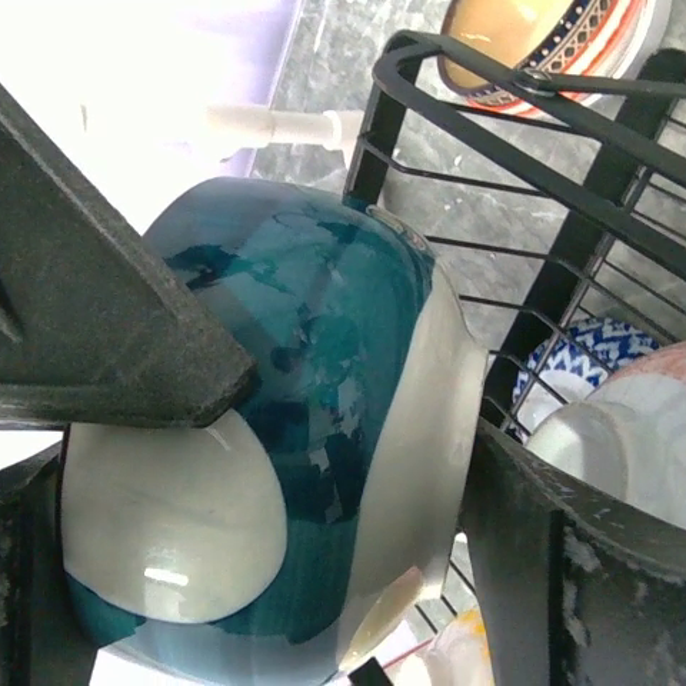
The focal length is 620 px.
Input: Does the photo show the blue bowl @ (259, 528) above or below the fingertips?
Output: Below.
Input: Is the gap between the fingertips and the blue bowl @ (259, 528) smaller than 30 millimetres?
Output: Nope.
